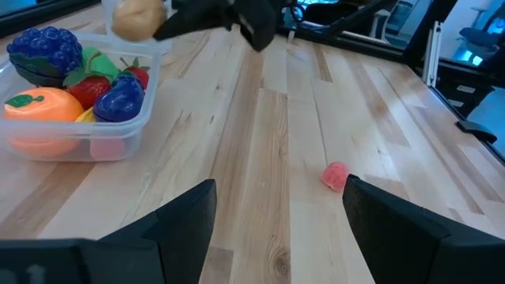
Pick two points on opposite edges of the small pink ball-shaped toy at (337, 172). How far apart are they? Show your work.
Physical span ~ 2.7 cm
Endpoints: (329, 186), (343, 164)
Span in pixels = sqrt((343 - 329)**2 + (186 - 164)**2) = 26 px
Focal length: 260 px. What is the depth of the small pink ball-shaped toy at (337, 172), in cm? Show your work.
Distance from the camera = focal length * physical span / span in pixels = 260 * 2.7 / 26 = 27.0 cm
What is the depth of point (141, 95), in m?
0.226
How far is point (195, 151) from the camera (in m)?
0.262
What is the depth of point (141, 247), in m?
0.052
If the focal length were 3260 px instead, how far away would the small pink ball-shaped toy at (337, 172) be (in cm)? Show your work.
Distance from the camera = focal length * physical span / span in pixels = 3260 * 2.7 / 26 = 338.5 cm
